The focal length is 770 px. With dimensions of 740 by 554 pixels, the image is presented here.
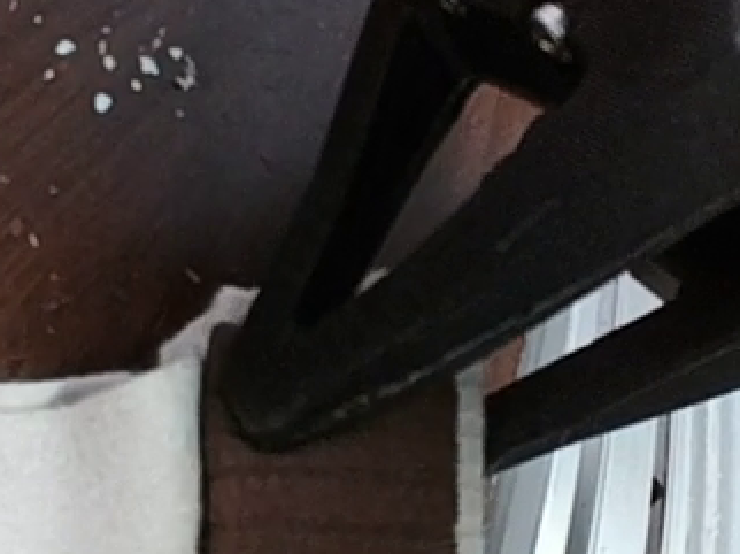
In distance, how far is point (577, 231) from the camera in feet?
0.254

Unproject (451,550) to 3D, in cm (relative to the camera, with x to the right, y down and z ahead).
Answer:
(1.0, 3.4, 9.2)

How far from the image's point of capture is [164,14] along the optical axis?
5.80 inches

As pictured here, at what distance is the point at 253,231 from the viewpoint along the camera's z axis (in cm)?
13.9

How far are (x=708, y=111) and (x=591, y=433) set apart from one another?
5.4cm

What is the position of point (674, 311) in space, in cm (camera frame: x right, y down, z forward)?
(4.4, 0.5, 10.6)

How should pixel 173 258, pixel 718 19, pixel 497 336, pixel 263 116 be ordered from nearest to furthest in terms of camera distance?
pixel 718 19, pixel 497 336, pixel 173 258, pixel 263 116

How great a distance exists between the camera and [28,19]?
0.125 meters

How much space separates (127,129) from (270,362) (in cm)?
5.7

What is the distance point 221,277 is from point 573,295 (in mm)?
66

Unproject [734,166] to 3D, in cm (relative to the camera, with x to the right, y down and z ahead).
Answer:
(3.8, -1.2, 7.4)

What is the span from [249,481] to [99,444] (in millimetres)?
20

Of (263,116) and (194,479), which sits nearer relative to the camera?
(194,479)

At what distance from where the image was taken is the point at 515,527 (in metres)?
0.152

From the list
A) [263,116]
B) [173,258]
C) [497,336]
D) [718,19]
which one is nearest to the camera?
[718,19]

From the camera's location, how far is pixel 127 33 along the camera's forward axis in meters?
0.139

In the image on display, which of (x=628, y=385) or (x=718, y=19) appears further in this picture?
(x=628, y=385)

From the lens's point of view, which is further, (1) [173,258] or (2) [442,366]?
(1) [173,258]

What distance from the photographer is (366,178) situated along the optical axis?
0.105m

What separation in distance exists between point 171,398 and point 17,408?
0.021m

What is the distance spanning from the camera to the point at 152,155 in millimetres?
131

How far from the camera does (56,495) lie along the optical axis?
0.090 m

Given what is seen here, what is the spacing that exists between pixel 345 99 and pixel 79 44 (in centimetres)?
5.8
